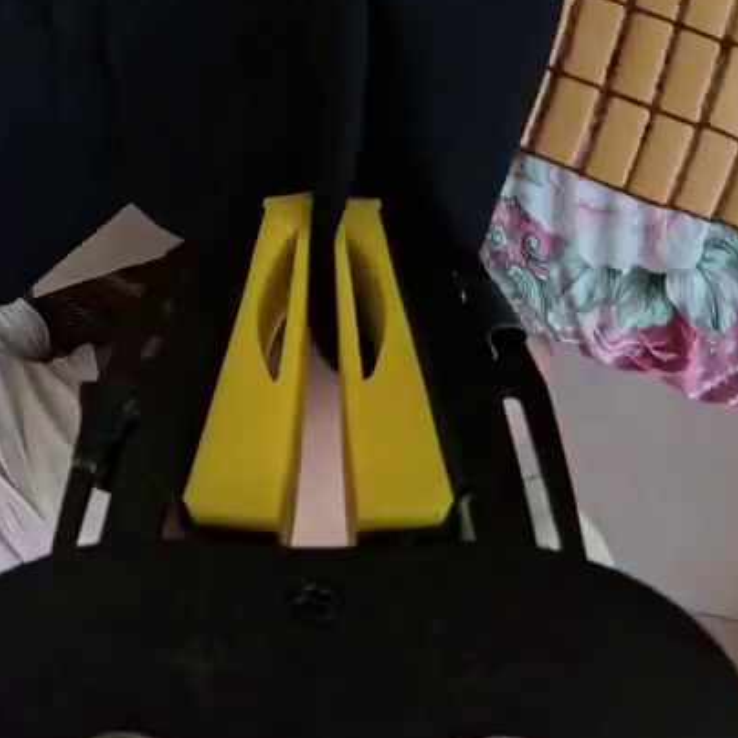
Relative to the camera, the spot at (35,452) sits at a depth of 30.1 cm.
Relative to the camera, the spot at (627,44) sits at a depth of 15.6 cm.
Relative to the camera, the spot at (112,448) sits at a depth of 7.0 cm.
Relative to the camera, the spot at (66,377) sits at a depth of 35.1 cm.
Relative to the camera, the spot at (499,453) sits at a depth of 7.3 cm.
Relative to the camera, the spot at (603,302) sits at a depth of 21.6 cm.
